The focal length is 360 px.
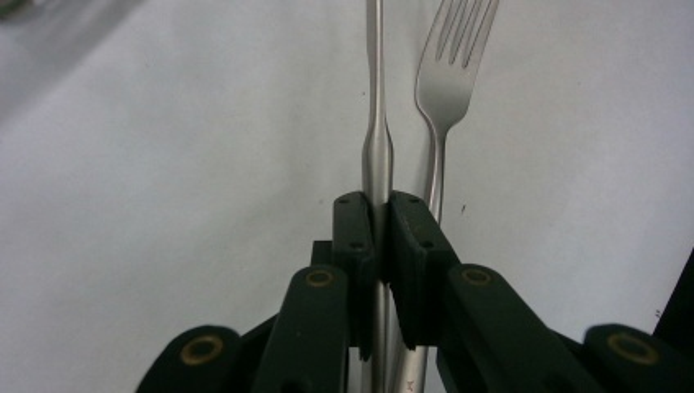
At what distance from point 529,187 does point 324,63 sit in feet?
0.32

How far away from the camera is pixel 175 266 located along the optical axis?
4.63 inches

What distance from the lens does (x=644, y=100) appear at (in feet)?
0.53

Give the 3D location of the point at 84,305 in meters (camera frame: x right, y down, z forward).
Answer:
(-0.083, 0.034, 0.111)

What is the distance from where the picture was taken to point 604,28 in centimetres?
16.3

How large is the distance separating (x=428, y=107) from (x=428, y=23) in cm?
3.6

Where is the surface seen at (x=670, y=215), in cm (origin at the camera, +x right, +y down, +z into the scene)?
(14.4, 0.8, 15.7)

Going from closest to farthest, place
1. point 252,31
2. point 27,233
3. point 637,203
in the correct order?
point 27,233 < point 252,31 < point 637,203

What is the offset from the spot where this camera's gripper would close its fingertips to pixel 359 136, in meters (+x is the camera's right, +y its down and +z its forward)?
(-0.005, -0.030, 0.021)

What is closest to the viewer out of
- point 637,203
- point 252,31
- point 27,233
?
point 27,233

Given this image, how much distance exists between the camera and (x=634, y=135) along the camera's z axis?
0.520 ft

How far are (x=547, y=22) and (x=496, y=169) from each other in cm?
7.4

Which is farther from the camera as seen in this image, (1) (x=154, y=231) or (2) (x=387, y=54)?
(2) (x=387, y=54)

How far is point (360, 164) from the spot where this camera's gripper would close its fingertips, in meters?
0.03

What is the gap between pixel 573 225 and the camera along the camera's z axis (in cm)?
14.7

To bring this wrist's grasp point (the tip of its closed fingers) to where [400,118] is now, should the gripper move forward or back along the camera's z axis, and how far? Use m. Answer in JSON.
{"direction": "forward", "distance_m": 0.025}

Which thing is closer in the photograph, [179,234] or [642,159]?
[179,234]

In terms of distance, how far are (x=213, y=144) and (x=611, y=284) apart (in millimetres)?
168

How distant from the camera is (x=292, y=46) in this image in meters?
0.13

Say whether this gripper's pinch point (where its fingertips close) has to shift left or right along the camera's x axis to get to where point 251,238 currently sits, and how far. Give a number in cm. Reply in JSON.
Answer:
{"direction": "left", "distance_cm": 4.3}

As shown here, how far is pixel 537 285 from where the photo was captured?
14.0 centimetres

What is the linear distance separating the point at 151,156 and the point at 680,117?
0.747 ft

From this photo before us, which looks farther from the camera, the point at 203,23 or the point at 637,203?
the point at 637,203

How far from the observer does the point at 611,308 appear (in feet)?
0.48

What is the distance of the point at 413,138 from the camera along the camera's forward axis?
13.9cm

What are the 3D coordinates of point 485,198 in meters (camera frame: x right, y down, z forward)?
(0.055, 0.001, 0.141)
